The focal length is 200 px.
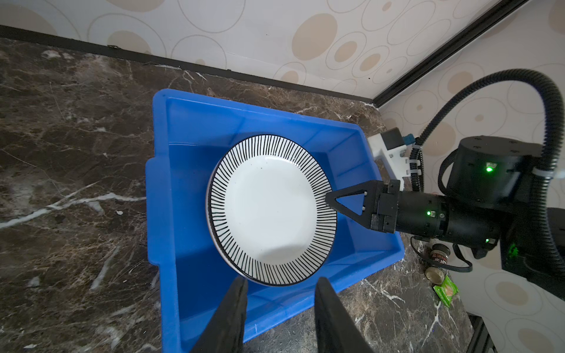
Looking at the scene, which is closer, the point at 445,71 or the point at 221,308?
the point at 221,308

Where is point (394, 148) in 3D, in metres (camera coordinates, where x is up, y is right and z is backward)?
(0.039, 0.169, -0.293)

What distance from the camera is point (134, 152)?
0.872ft

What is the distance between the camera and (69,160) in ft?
0.752

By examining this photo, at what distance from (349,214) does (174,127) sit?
27.5cm

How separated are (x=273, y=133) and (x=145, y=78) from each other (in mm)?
213

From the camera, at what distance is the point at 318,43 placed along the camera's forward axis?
454 mm

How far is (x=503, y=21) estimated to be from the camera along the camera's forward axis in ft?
1.690

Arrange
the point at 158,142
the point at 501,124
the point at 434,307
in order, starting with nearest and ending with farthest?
1. the point at 158,142
2. the point at 434,307
3. the point at 501,124

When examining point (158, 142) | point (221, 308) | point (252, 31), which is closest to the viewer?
point (221, 308)

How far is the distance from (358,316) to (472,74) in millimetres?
684

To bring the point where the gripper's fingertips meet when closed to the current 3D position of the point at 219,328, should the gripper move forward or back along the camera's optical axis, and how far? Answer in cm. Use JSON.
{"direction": "back", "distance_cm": 2.9}

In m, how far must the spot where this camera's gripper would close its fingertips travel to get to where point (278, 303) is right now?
0.146

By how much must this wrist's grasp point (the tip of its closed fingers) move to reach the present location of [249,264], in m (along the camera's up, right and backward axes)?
(-0.052, -0.038, -0.155)

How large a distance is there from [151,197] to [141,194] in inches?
4.06

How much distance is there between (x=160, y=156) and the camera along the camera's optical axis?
0.190 meters

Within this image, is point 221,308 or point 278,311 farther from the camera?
point 278,311

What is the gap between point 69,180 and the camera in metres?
0.223

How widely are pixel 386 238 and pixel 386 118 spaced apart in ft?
1.809

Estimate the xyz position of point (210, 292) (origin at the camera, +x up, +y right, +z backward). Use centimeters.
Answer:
(-14.0, -8.9, -25.4)

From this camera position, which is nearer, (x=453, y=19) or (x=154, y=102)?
(x=154, y=102)

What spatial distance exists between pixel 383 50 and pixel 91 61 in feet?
2.057

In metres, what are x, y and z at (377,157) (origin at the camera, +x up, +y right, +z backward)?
(0.028, 0.153, -0.310)

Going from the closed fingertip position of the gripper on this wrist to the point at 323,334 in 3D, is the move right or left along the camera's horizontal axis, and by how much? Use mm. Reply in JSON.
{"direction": "right", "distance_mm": 18}

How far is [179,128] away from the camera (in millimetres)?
264

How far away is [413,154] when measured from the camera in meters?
0.297

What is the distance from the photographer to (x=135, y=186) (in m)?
0.254
